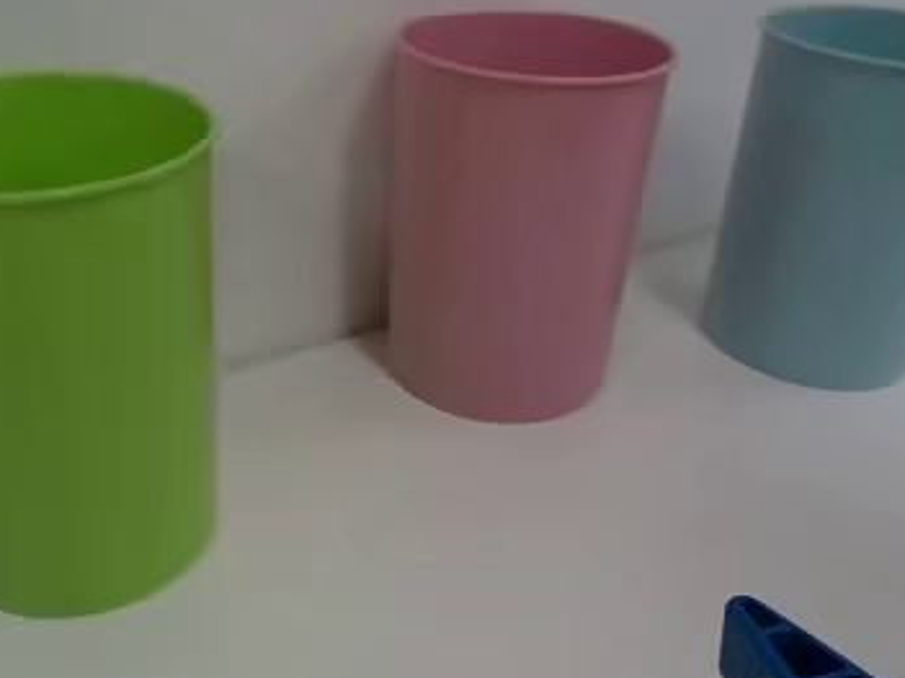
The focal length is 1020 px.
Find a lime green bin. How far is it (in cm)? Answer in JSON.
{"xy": [55, 346], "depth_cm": 40.8}
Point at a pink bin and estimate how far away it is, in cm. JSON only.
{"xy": [511, 230], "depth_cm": 56.5}
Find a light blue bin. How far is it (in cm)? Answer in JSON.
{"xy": [846, 204], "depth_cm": 61.8}
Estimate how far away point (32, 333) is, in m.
0.40
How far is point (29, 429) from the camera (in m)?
0.43
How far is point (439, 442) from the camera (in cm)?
61.6
